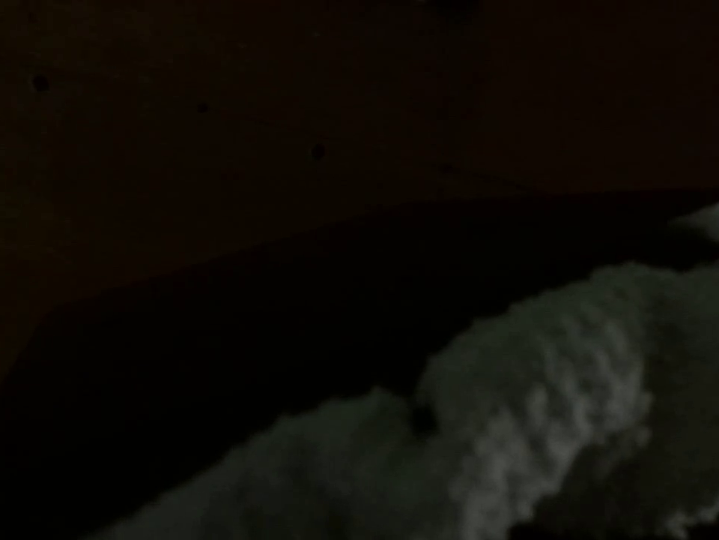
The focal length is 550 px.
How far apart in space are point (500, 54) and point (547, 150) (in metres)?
0.063

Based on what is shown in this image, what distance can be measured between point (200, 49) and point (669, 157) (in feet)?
0.939

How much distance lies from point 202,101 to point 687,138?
29.1 centimetres

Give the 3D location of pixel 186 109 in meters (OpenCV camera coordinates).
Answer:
(-0.099, -0.091, 0.311)

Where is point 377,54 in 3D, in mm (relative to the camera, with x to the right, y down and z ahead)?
(10, -123, 314)

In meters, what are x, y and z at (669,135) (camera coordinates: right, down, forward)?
(0.188, -0.082, 0.340)

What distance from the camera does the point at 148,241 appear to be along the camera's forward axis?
1.068 ft

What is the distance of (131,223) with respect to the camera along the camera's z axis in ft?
1.057

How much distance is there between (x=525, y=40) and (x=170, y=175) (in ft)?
0.721

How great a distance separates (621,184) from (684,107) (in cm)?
5.6

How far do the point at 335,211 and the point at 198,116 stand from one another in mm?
96

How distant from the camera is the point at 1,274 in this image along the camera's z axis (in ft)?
1.055

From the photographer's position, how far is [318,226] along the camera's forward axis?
334 millimetres

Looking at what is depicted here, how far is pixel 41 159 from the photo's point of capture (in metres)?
0.309

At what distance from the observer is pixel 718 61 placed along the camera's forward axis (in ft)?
1.092

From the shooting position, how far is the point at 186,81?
307 mm

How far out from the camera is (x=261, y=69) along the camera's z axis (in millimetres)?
310

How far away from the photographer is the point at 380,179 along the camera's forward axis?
32.9 cm
